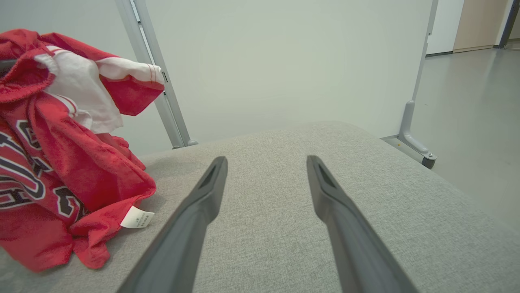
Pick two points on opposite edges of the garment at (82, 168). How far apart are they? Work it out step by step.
True span ≈ 25.9 cm
Endpoints: (82, 42), (82, 263)
Span in pixels = 263 − 42 = 221 px
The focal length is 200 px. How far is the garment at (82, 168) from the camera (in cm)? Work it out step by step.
Distance from the camera = focal length × true span ÷ span in pixels = 200 × 25.9 ÷ 221 = 23.4 cm
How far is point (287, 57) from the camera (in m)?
0.706
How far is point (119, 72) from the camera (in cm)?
25.6
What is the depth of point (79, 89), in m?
0.225
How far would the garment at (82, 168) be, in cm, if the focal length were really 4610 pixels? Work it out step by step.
Distance from the camera = focal length × true span ÷ span in pixels = 4610 × 25.9 ÷ 221 = 540.3 cm
